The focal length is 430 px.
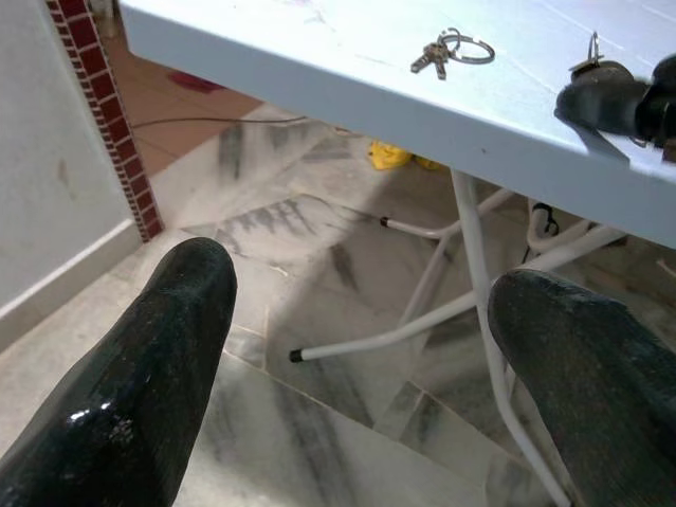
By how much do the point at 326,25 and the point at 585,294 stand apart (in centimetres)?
32.8

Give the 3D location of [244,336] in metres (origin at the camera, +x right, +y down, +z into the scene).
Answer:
(-0.209, 0.185, 0.972)

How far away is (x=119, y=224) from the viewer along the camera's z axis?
1.051m

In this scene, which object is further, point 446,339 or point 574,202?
point 446,339

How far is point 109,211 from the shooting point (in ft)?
3.318

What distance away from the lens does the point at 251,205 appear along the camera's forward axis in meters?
1.249

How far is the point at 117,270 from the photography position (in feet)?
3.508

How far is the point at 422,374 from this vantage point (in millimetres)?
934

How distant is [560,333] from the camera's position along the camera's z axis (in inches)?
3.05

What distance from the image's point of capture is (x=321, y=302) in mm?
1039

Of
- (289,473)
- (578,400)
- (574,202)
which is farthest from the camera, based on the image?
(289,473)

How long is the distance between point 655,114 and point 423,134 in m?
0.126

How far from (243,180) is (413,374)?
76.8 cm

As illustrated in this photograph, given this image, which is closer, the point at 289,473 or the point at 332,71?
the point at 332,71

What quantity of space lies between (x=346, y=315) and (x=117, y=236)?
1.925ft

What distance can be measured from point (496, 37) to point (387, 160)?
1.035m

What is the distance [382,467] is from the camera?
82.2 centimetres

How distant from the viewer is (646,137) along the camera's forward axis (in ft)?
0.749

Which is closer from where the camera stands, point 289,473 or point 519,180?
point 519,180

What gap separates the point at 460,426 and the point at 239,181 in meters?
0.908

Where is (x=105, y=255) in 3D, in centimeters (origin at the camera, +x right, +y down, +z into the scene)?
(-56.1, 0.5, 104.1)

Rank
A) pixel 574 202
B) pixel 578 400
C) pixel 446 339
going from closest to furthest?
1. pixel 578 400
2. pixel 574 202
3. pixel 446 339

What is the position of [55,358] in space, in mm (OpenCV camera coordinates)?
(-596, 221, 913)
